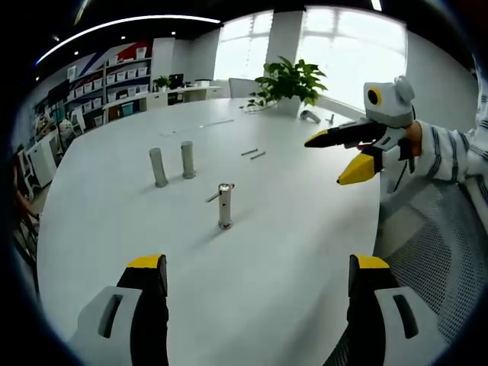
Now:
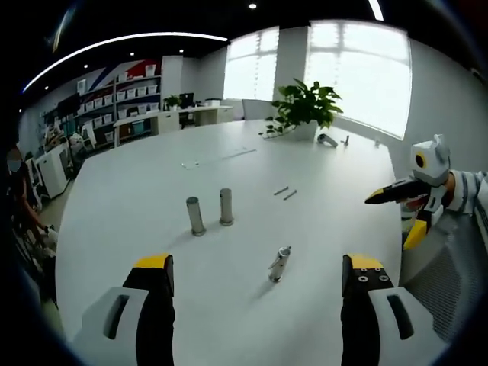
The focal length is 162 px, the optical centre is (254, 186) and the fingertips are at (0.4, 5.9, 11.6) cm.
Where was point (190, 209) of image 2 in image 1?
[153, 160]
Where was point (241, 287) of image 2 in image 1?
[189, 232]
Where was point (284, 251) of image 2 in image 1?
[225, 187]
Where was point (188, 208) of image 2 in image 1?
[151, 160]
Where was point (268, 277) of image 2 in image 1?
[217, 224]
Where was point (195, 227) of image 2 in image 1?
[158, 179]
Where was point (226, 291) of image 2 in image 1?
[174, 235]
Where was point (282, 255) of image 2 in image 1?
[222, 189]
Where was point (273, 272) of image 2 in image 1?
[220, 217]
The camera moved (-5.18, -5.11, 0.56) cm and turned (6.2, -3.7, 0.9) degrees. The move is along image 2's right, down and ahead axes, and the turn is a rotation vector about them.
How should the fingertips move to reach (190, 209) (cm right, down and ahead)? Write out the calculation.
Same point in image 1: (153, 160)
Lens distortion: too large to triangulate
Depth ≈ 22.1 cm
Right of the camera ≈ -9.3 cm
Down from the camera ≈ 3.3 cm
Offset = (right, down, depth) − fingertips = (-9.3, 3.3, 22.1) − (0.4, 5.9, 11.6) = (-9.7, -2.6, 10.5) cm
Between the fingers? no
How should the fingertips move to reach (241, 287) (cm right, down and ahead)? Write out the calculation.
Same point in image 1: (189, 232)
Lens distortion: too large to triangulate
Depth ≈ 17.8 cm
Right of the camera ≈ -1.7 cm
Down from the camera ≈ 13.0 cm
Offset = (right, down, depth) − fingertips = (-1.7, 13.0, 17.8) − (0.4, 5.9, 11.6) = (-2.1, 7.1, 6.2) cm
Between the fingers? no
